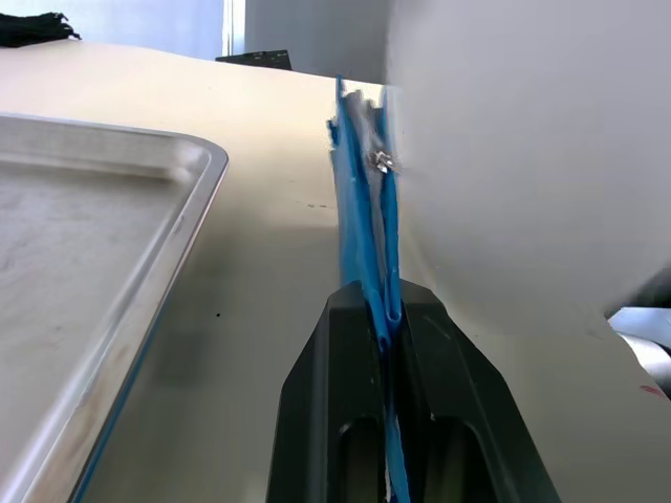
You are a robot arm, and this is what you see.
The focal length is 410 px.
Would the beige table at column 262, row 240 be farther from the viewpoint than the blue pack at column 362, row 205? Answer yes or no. yes
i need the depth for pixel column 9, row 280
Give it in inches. 7 in from the camera.
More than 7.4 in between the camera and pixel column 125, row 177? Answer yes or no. yes
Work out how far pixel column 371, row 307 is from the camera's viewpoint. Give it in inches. I'd estimate 3 in.
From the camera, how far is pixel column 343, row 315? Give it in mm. 71 mm.
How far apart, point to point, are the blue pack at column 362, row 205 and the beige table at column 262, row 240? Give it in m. Approximately 0.14 m.
